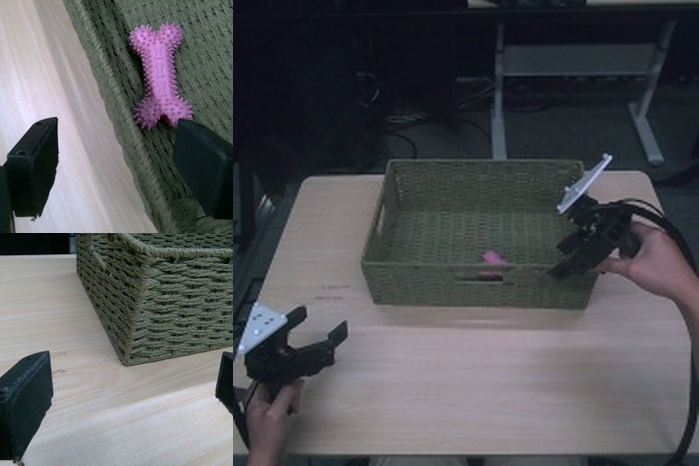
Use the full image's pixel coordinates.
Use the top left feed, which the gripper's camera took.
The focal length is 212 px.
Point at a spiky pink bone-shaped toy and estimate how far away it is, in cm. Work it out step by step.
Pixel: (159, 73)
Endpoints: (158, 30), (163, 117)
Size in pixels = sqrt((163 - 158)^2 + (117 - 30)^2) = 87 px
True size: about 9.6 cm
Depth = focal length * true size / size in pixels = 212 * 9.6 / 87 = 23.4 cm
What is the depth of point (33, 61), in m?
0.278
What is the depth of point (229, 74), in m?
0.238
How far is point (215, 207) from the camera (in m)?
0.071
